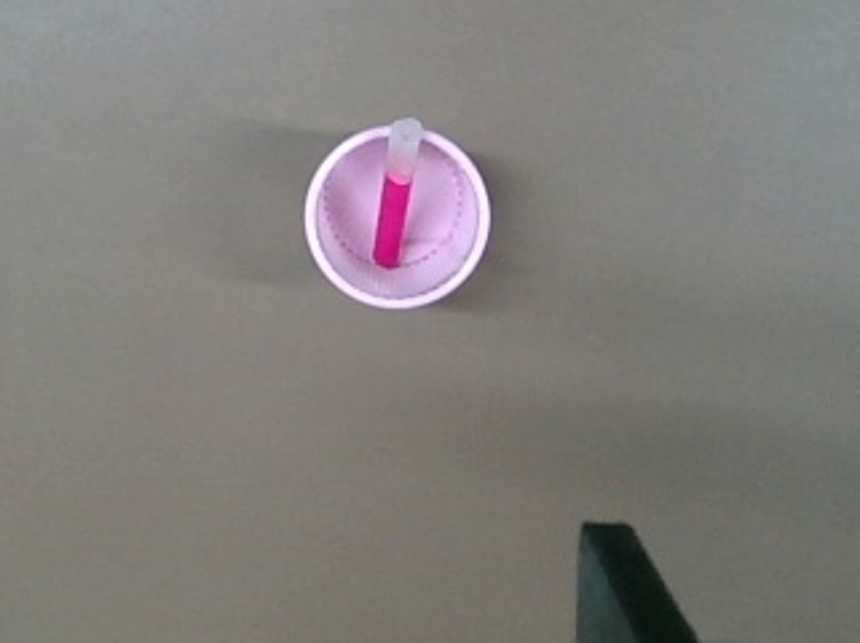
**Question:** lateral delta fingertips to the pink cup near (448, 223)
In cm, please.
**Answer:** Right 7.2 cm

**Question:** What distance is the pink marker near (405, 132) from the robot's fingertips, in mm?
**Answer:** ~349 mm

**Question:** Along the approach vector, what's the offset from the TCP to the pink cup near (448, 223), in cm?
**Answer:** ~43.6 cm

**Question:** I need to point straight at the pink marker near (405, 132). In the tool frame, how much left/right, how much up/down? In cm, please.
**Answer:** Right 4.1 cm, then up 6.3 cm

